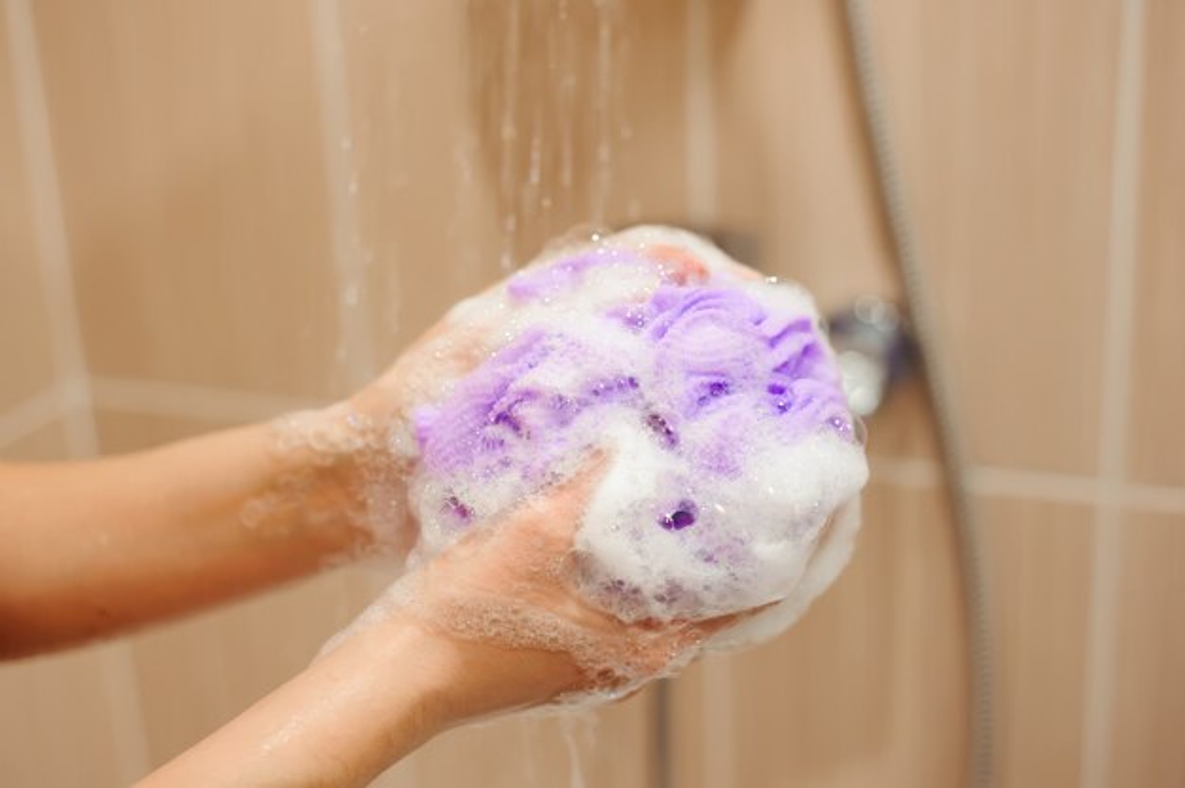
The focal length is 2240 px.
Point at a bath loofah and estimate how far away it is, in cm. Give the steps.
Pixel: (659, 425)
Edges: (455, 319), (856, 516)
Apparent span = sqrt((856 - 455)^2 + (516 - 319)^2) = 447 px
True span: about 14.0 cm
Depth = focal length * true span / apparent span = 2240 * 14.0 / 447 = 70.2 cm
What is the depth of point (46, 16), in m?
1.01
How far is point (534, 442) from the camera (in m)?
0.71
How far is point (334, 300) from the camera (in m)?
1.00
